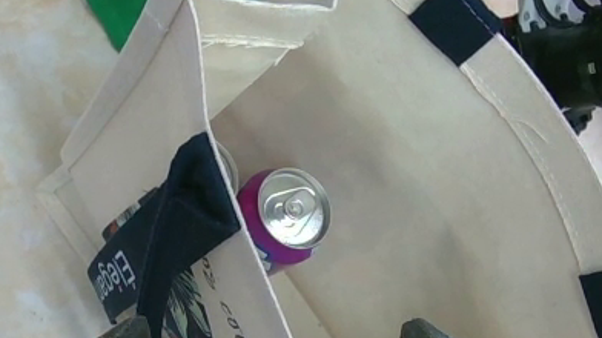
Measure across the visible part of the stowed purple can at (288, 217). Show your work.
Real span ~ 6.1 cm
Endpoints: (270, 171), (306, 259)
Apparent span = sqrt((306 - 270)**2 + (259 - 171)**2) = 95 px
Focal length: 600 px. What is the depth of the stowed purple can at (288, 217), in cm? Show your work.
Distance = focal length * real span / apparent span = 600 * 6.1 / 95 = 38.5 cm
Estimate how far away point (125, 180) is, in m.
0.329
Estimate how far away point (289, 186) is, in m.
0.384
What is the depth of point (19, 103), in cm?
43.4
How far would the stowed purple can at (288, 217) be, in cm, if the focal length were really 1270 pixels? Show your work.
Distance = focal length * real span / apparent span = 1270 * 6.1 / 95 = 81.5 cm
